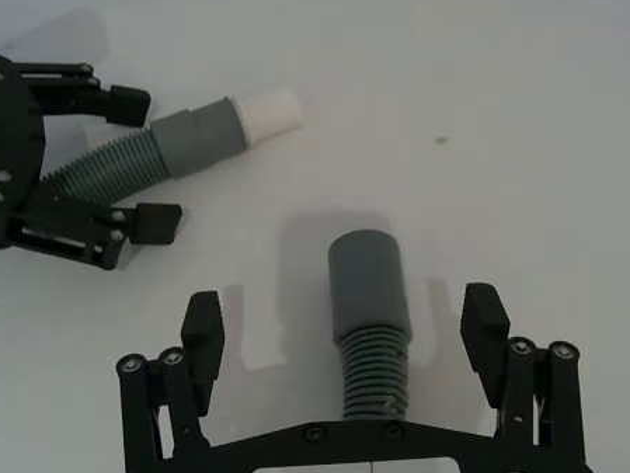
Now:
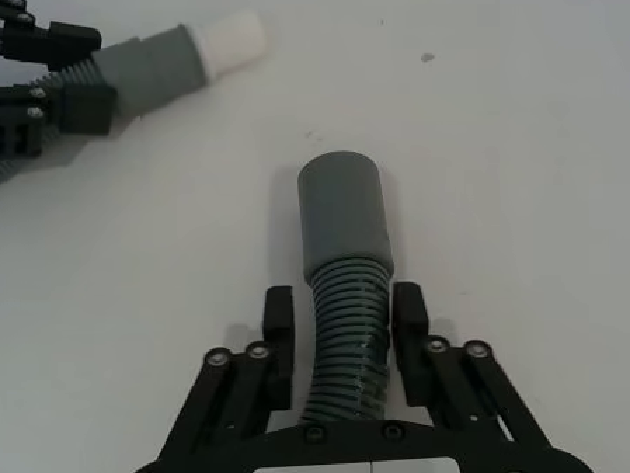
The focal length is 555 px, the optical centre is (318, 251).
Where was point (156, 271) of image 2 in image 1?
hidden
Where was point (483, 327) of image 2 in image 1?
hidden
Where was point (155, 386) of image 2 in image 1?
hidden
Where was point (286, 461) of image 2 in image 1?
on the gripper
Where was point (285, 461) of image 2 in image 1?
on the gripper
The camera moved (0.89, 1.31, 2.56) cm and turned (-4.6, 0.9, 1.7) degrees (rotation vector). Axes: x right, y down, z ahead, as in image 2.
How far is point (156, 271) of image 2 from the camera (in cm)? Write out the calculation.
In image 1: hidden, so can't triangulate
Estimated depth ≈ 20.3 cm
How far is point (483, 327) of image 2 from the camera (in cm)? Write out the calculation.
In image 1: hidden, so can't triangulate
Estimated depth ≈ 18.1 cm
